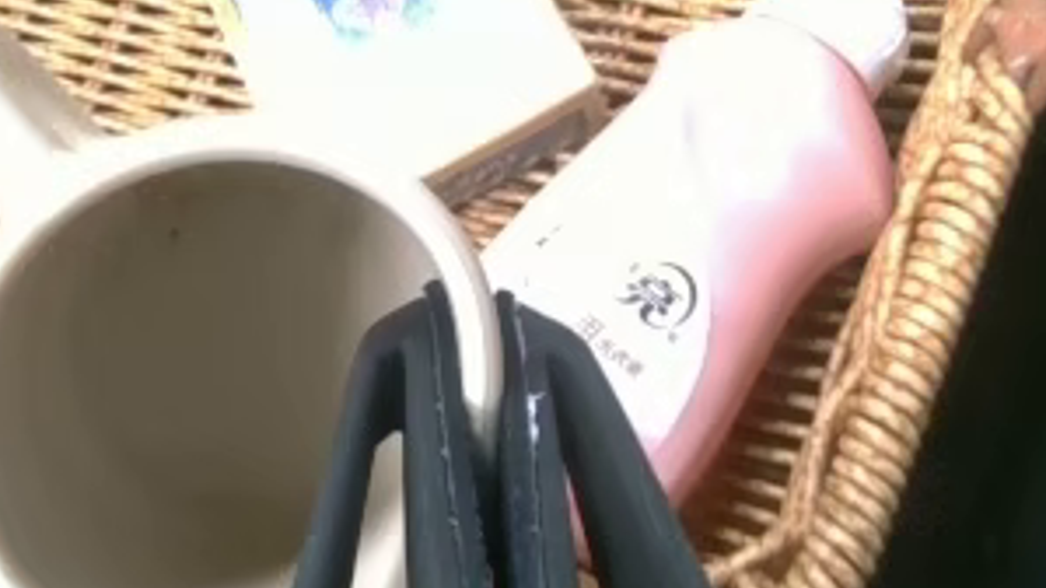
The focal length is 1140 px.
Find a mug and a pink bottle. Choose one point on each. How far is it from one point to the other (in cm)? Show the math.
Mug: pixel (197, 260), depth ~ 13.1 cm
Pink bottle: pixel (673, 243), depth ~ 17.9 cm
Offset across the image ~ 6.8 cm
Depth offset = 17.9 - 13.1 = 4.8 cm
Distance = sqrt(offset across the image**2 + depth offset**2) = sqrt(6.8**2 + 4.8**2) = 8.3 cm
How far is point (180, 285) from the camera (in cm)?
13.2
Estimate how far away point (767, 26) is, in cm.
18.2
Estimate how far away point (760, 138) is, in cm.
17.7
